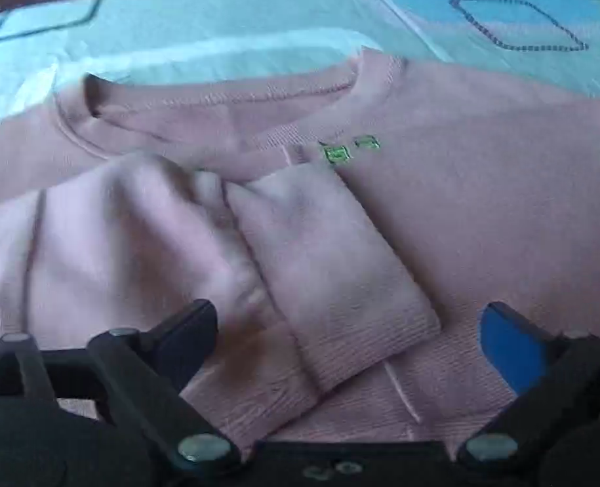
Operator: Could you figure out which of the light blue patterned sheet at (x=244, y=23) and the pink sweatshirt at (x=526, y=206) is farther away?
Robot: the light blue patterned sheet
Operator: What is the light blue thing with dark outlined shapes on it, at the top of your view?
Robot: A patterned cloth or sheet
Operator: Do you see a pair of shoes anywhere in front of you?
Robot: No, there are no shoes in view.
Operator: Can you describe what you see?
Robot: A pink sweatshirt with a small green design lies with a sleeve folded across its front on a light blue patterned surface, with my dark gripper in the foreground.
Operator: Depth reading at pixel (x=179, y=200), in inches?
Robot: approx. 7.9 in
